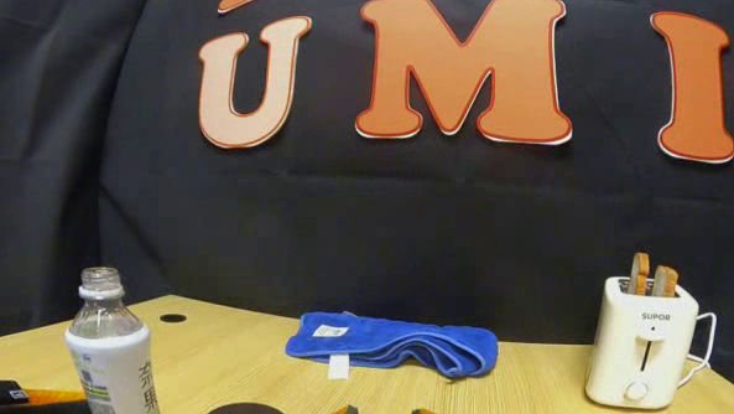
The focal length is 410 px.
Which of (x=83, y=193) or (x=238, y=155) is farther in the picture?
(x=83, y=193)

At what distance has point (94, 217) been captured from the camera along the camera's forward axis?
0.94 metres

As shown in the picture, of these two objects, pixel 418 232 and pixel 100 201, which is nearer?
pixel 418 232

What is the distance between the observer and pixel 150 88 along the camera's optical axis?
0.90 metres

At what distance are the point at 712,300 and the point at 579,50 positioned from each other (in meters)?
0.51

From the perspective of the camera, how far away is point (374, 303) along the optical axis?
67.4 cm

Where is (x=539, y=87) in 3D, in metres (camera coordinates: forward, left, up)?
(0.542, -0.263, 0.215)

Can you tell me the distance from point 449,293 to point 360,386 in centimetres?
24.0

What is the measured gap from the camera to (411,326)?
0.62m

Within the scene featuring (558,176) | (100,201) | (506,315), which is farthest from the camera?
(100,201)

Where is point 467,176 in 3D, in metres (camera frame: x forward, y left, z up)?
(0.598, -0.156, 0.055)

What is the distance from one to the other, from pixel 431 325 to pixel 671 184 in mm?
480

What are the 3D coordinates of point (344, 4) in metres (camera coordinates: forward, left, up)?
(0.682, 0.047, 0.457)

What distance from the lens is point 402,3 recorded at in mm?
632

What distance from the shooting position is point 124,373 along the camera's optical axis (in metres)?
0.19

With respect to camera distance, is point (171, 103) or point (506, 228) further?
point (171, 103)

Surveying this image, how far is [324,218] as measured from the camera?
692 mm

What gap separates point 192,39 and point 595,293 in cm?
109.4

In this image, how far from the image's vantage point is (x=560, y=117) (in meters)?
0.53

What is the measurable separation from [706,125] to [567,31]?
0.28 m

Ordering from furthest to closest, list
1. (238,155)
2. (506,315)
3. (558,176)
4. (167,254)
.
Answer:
(167,254) → (238,155) → (506,315) → (558,176)

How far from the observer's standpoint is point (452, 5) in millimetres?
599

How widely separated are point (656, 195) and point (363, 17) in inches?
24.06
